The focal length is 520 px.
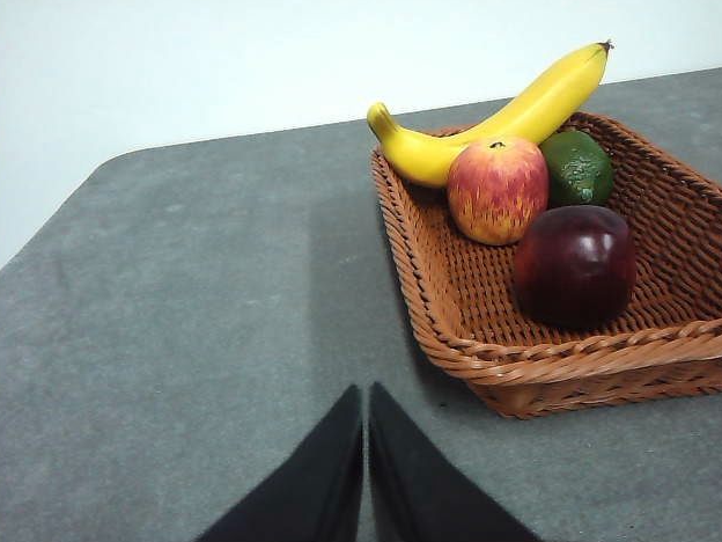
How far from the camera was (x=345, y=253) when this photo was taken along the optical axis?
412 millimetres

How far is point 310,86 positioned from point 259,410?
507 mm

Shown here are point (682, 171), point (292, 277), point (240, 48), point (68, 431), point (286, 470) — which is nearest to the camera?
point (286, 470)

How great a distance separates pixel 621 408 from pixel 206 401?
0.216 metres

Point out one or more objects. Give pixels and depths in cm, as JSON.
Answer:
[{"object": "wicker basket", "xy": [531, 360], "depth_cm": 20.7}, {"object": "red-and-yellow apple", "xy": [496, 189], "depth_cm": 34.1}, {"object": "plum", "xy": [575, 264], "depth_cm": 26.6}, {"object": "banana", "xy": [496, 117], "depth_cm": 41.3}, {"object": "dark green fruit", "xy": [577, 168], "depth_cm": 36.5}]

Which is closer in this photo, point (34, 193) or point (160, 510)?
point (160, 510)

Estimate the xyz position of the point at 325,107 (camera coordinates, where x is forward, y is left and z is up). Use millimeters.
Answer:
(697, 47, 217)

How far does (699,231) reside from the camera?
0.304 m

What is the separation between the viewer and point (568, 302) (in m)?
0.272

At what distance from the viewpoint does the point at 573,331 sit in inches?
11.39

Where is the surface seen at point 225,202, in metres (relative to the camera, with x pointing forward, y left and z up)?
(0.522, 0.135, 0.068)

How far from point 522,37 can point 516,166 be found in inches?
16.70

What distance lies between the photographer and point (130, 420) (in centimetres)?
28.6

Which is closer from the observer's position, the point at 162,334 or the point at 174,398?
the point at 174,398

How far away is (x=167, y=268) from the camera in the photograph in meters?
0.422

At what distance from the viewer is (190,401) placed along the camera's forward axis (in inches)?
11.58

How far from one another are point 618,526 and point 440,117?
1.846 feet

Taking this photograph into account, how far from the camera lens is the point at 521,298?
0.303 meters
